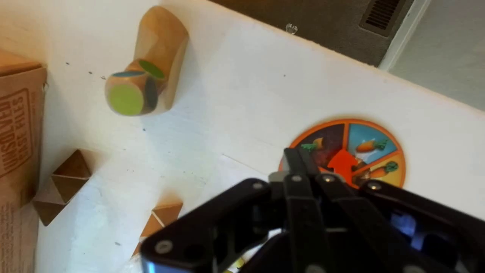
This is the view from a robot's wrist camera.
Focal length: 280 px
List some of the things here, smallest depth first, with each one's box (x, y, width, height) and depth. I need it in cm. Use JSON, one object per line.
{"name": "wooden block with colored dots", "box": [105, 6, 84, 110], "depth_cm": 13.8}
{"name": "brown cardboard box", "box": [0, 50, 47, 223], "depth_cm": 17.5}
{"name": "round orange game spinner", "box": [290, 119, 115, 69], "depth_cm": 20.5}
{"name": "brown triangular piece", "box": [53, 150, 38, 29], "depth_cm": 20.9}
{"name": "brown triangular piece", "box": [33, 178, 33, 27], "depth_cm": 21.0}
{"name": "brown triangular piece", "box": [51, 176, 37, 27], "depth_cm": 21.1}
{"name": "brown triangular piece", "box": [33, 201, 33, 25], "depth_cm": 21.8}
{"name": "brown triangular piece", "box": [152, 203, 31, 24], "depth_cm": 22.0}

